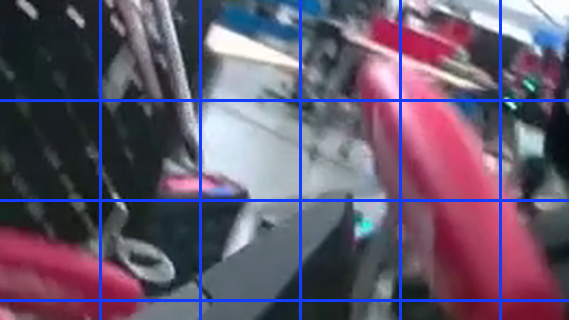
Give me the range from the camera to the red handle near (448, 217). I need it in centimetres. Approx. 11 cm.
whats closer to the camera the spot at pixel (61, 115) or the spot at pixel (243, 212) The spot at pixel (61, 115).
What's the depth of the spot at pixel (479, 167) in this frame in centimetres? Approx. 12 cm.
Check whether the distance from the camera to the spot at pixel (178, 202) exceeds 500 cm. Nope.
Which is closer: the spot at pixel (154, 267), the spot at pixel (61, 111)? The spot at pixel (61, 111).
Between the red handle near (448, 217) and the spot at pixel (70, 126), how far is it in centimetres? Approx. 26 cm.
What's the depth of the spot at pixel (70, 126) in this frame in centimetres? Approx. 34 cm.
